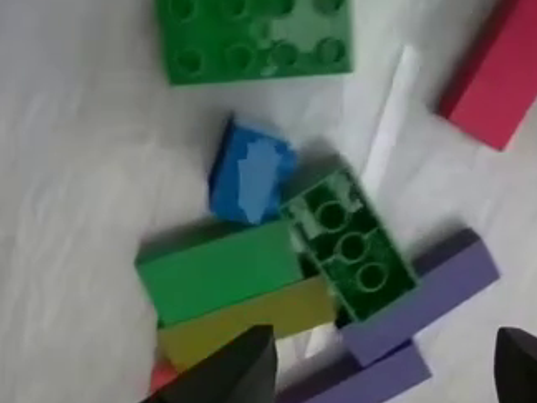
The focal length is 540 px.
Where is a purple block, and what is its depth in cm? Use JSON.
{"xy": [345, 390], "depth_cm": 24.9}
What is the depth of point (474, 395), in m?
0.287
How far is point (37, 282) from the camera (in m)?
0.215
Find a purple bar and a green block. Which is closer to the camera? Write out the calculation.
Purple bar: at (456, 267), depth: about 23.6 cm
Green block: at (252, 29), depth: about 17.7 cm
Compare the depths: 17.7 < 23.6
Closer to the camera: green block
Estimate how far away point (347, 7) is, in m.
0.179
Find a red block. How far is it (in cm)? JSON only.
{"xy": [536, 24], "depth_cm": 20.0}
